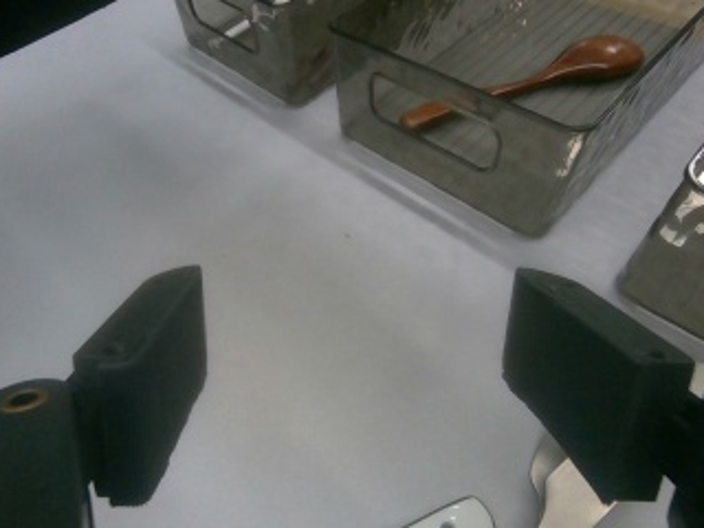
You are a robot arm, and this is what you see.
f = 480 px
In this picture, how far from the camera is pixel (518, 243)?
270mm
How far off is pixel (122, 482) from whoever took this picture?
69mm
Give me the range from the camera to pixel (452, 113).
323mm
